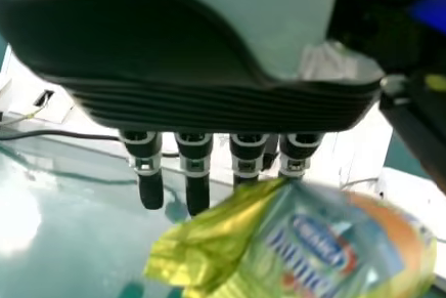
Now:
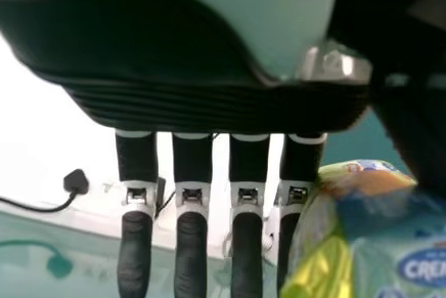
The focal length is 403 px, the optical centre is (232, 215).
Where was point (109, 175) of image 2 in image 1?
hidden
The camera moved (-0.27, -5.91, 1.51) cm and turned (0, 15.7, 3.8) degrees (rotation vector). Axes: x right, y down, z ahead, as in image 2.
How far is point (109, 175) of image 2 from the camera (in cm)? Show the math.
In image 1: hidden, so can't triangulate
Depth ≈ 57.2 cm
